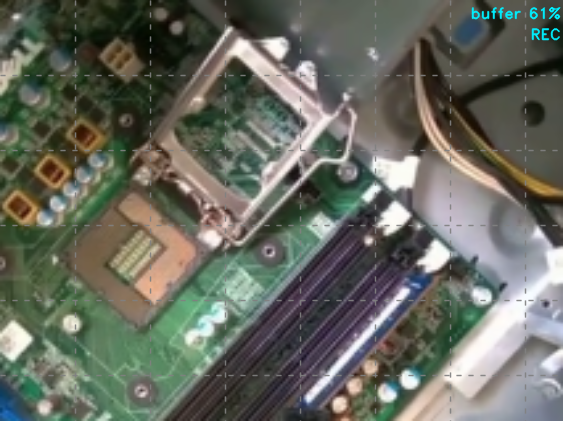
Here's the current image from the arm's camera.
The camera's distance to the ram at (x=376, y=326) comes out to one hundred eighty-eight millimetres.
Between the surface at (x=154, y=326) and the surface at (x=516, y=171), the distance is one hundred fifty-five millimetres.
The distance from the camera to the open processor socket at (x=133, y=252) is two hundred eleven millimetres.
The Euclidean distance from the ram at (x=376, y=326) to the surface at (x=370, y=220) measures thirty-eight millimetres.
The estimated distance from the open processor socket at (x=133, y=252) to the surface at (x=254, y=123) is sixty-eight millimetres.
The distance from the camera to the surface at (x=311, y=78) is one hundred eighty-nine millimetres.
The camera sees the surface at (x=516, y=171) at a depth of two hundred nineteen millimetres.
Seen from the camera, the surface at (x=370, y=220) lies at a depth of two hundred millimetres.
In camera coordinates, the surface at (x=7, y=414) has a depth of one hundred ninety-five millimetres.
